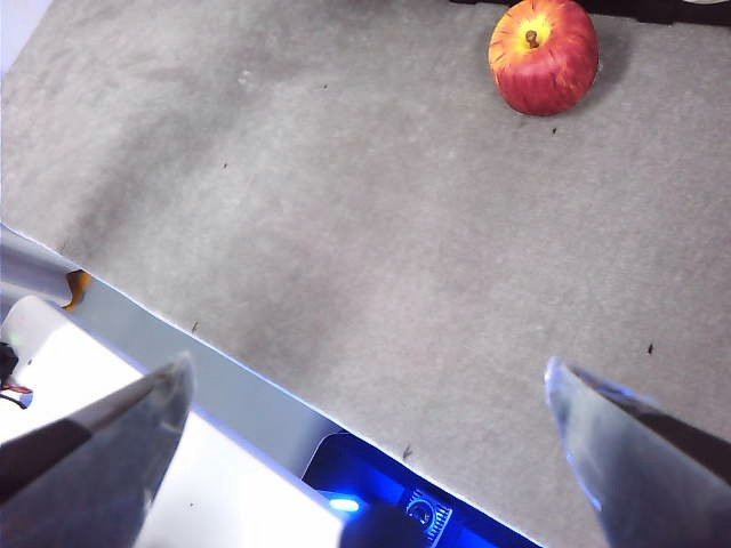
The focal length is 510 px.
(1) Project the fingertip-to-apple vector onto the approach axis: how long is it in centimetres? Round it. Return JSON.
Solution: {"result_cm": 24}
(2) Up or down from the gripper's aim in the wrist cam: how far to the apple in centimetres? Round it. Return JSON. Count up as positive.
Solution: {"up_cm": 9}
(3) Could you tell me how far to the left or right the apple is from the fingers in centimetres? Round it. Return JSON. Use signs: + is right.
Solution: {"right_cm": 11}
